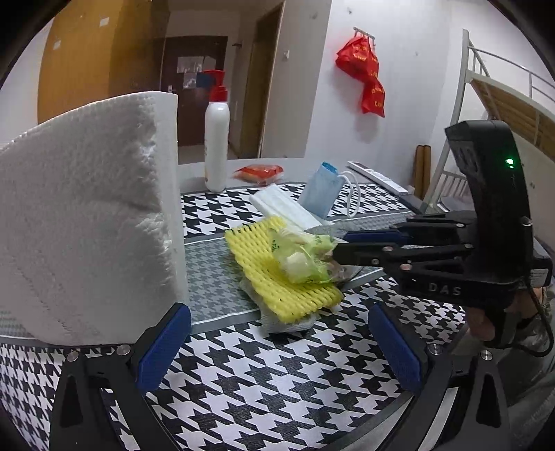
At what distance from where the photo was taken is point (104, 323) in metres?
0.100

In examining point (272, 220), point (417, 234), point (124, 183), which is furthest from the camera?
point (272, 220)

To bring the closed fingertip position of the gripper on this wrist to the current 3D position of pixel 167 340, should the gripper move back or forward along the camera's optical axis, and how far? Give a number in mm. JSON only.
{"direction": "back", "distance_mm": 52}

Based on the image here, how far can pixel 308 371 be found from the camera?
0.136 meters

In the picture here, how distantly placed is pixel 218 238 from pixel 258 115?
2.702 m

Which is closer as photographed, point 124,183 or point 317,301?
point 124,183

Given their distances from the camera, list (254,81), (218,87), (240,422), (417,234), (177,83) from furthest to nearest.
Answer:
(177,83)
(254,81)
(218,87)
(417,234)
(240,422)

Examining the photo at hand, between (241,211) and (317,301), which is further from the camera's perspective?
(241,211)

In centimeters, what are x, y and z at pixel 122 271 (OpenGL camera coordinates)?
(-7.9, -1.5, -8.6)

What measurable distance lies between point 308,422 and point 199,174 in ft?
1.379

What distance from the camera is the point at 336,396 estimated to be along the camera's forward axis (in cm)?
12.1

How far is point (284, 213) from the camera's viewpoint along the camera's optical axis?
0.790ft

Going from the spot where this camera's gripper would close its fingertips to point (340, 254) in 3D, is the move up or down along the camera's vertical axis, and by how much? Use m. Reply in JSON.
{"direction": "up", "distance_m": 0.025}

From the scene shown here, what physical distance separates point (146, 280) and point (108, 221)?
4.0cm

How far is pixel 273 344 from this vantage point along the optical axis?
0.153 meters

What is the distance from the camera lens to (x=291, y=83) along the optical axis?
1306 millimetres

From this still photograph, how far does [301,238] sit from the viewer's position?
175 mm

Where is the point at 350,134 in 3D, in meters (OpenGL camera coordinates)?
(0.531, 0.793, -1.381)

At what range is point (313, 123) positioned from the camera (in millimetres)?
1232

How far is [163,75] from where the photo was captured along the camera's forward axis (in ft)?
7.387

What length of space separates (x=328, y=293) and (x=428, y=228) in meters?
0.107

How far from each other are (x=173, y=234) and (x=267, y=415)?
0.435 ft

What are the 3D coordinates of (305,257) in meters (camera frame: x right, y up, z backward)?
(0.021, -0.013, -0.171)

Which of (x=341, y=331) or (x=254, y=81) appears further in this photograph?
(x=254, y=81)

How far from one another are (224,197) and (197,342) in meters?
0.235

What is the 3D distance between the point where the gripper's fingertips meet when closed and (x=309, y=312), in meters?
0.048

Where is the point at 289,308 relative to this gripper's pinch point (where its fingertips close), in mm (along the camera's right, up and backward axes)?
(8, -16, -27)
